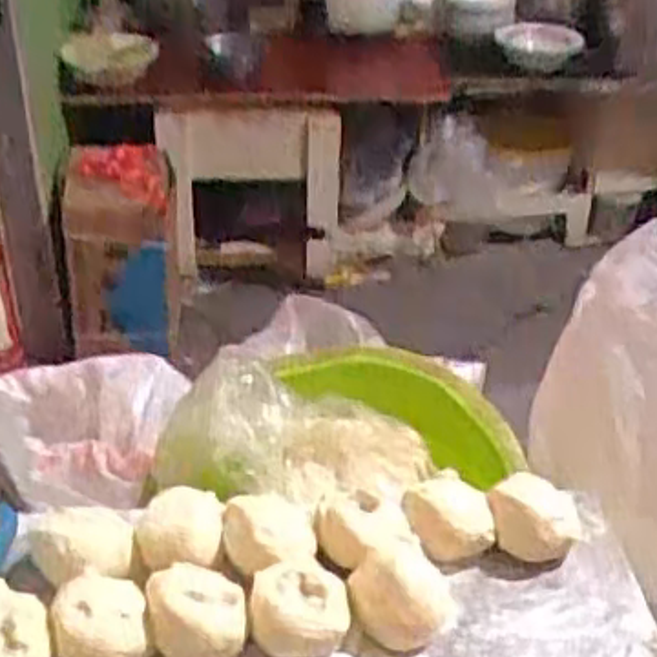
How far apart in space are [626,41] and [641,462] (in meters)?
1.773

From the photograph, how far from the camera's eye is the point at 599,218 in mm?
2474

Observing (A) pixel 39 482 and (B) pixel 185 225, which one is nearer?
(A) pixel 39 482

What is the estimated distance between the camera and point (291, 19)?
239.9 centimetres

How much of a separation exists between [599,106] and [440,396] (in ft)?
4.689

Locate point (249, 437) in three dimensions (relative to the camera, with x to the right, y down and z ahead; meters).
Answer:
(-0.075, 0.102, 0.956)

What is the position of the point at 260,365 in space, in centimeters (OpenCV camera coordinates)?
(-6.7, 3.7, 99.9)

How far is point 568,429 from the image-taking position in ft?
3.461

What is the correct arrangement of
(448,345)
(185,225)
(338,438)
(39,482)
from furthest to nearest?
(448,345), (185,225), (39,482), (338,438)

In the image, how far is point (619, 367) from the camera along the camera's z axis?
3.317 ft

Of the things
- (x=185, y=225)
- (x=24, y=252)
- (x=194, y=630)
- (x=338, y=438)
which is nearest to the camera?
(x=194, y=630)

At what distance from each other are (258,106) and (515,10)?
0.658 meters

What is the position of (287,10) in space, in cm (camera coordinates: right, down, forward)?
(-8.9, -70.1, 228.6)

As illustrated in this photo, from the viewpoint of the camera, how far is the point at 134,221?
2011 mm

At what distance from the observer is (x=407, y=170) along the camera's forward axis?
225.4 cm

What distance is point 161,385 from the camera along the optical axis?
1.401m

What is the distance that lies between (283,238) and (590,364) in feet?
3.919

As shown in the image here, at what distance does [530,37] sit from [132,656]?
68.30 inches

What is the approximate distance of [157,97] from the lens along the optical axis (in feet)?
6.171

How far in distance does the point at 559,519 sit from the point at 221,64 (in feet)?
5.422

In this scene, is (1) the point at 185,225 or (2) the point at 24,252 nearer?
(2) the point at 24,252

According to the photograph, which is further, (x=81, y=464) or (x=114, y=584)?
(x=81, y=464)

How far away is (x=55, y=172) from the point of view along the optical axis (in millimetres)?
1910
